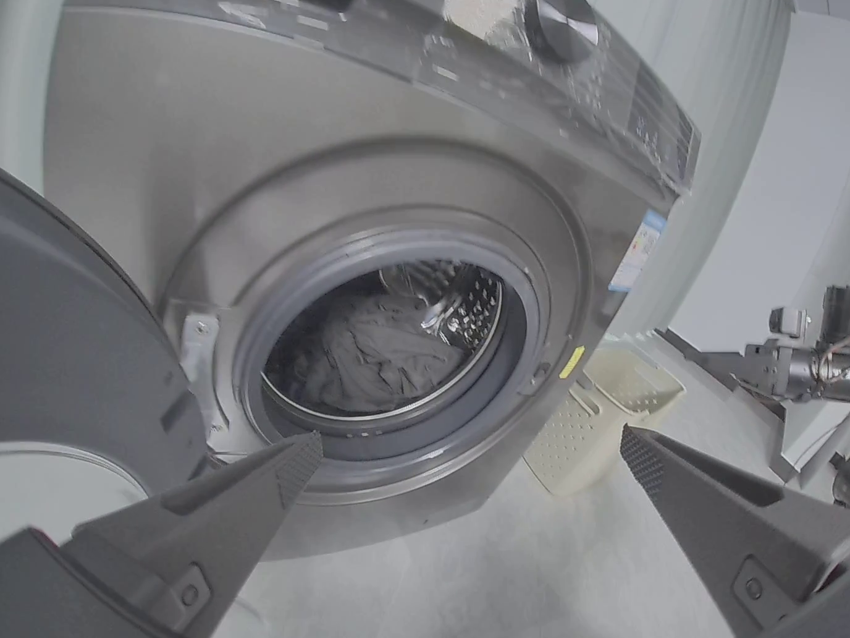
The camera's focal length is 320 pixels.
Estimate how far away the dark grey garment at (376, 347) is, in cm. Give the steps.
Real span ≈ 17.8 cm
Opposite edges: (373, 294), (381, 412)
Span in pixels = √((381 - 373)² + (412 - 294)²) = 118 px
Depth = focal length · real span / span in pixels = 320 · 17.8 / 118 = 48.3 cm
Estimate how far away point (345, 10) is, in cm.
13.0
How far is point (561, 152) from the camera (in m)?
0.240
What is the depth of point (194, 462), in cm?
16.6
